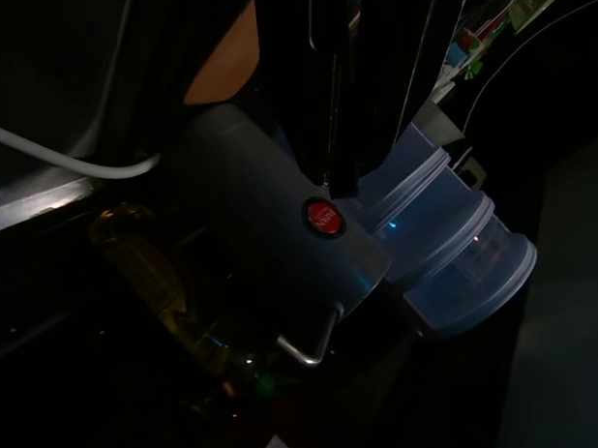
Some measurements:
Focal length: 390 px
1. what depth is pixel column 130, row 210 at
437 millimetres.
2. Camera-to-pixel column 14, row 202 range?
326 millimetres.
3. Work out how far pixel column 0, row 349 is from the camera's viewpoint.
356 millimetres.
